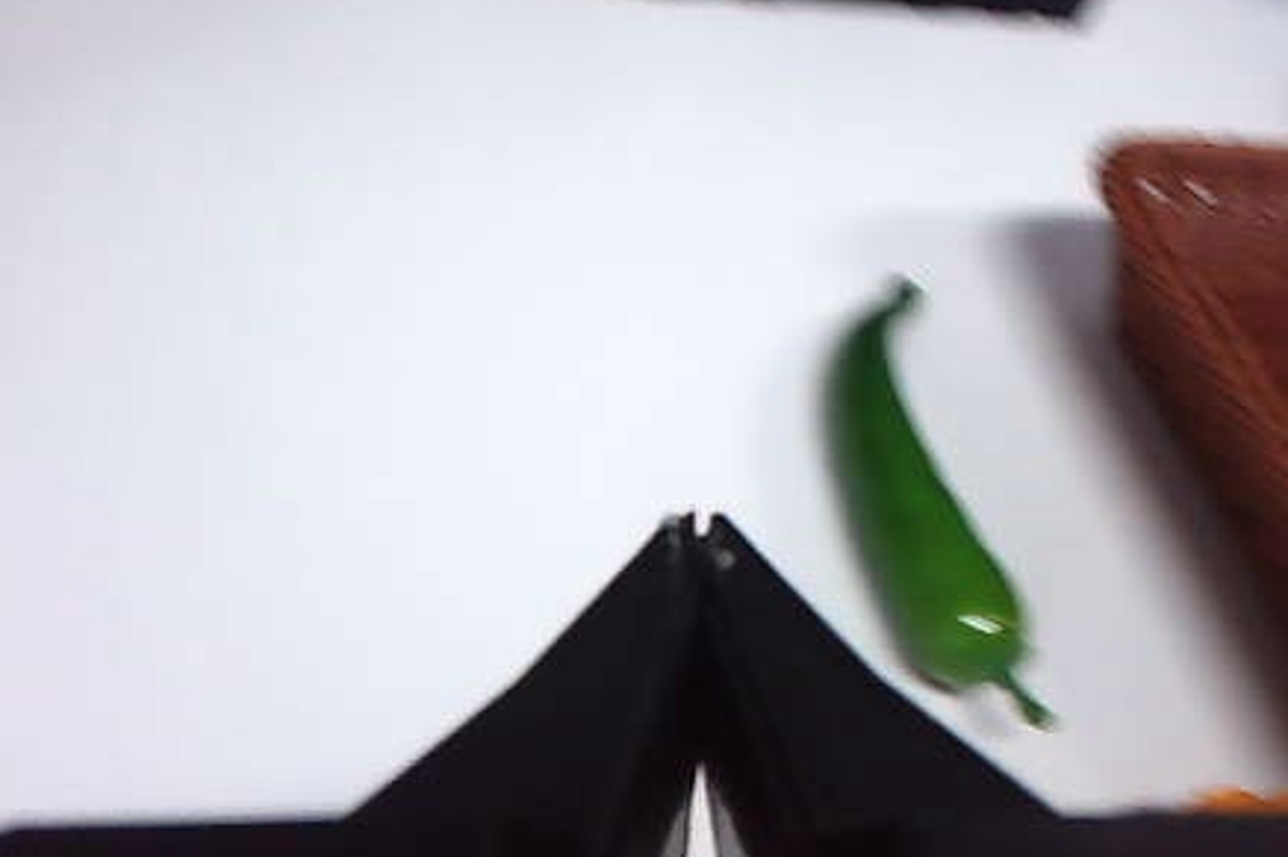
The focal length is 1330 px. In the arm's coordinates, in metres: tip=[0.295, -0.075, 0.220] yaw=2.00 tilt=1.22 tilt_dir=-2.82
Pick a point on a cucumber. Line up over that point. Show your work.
Cucumber: at (924, 522)
Where the gripper would land: below the image
Gap right in the image ≈ 0.111 m
Gap up in the image ≈ 0.154 m
Image right, in the arm's axes = (cos(yaw), sin(yaw)) = (cos(2.00), sin(2.00)) = (-0.416, 0.909)
Image up, in the arm's axes = (-sin(yaw), cos(yaw)) = (-0.909, -0.416)
Move = gap right * image right + gap up * image up = 0.111 * (-0.416, 0.909) + 0.154 * (-0.909, -0.416) = (-0.186, 0.037) m
New position = tip + move = (0.295, -0.075) + (-0.186, 0.037) = (0.109, -0.038) m
Length of the move = sqrt((-0.186)^2 + 0.037^2) = 0.190 m
Lined up already (within 0.02 m)? 0.190 >= 0.02, so no
